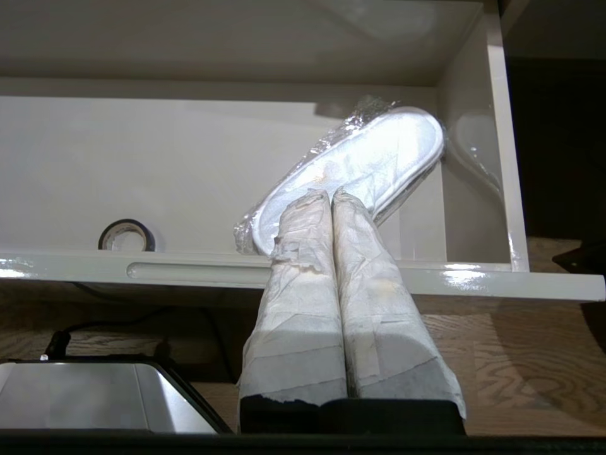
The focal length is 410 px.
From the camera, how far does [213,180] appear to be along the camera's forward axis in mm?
519

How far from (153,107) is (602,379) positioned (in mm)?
996

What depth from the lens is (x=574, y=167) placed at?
96.1cm

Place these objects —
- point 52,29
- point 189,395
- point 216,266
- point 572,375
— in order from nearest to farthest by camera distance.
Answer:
point 216,266 → point 52,29 → point 189,395 → point 572,375

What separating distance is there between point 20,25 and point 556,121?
1079mm

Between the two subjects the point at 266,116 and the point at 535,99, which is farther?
the point at 535,99

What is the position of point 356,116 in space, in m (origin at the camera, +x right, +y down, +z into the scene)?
(0.069, -0.144, 0.532)

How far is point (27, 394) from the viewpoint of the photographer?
574mm

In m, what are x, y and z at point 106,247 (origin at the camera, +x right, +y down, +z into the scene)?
(-0.237, 0.024, 0.487)

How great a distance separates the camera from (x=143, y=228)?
490 mm

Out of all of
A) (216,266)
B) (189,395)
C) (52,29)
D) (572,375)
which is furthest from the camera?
(572,375)

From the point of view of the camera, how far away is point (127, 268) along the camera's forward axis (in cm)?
28.5

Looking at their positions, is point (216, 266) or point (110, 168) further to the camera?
point (110, 168)

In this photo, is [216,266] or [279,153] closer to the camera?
[216,266]

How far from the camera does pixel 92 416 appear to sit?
56.6cm

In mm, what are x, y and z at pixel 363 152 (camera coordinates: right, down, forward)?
(72, -90, 494)

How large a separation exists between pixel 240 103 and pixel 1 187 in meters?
0.326

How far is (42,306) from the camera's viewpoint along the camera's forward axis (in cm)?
86.2

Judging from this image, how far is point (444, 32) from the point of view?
453 millimetres

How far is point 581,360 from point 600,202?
0.358 m

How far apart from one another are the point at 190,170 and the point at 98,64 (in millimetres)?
186

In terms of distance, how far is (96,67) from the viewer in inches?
20.89

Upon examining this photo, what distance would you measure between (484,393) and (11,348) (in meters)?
0.979
